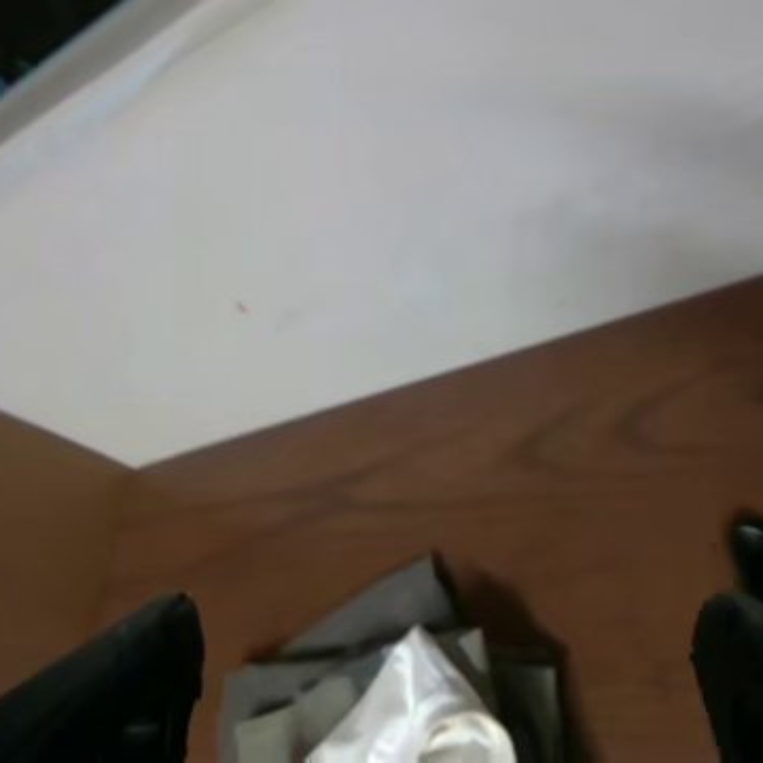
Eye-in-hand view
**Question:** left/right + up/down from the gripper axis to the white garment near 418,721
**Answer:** Move 1.8cm to the left and 28.6cm down.

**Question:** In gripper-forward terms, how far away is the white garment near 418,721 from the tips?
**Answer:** I'd say 20.5cm.

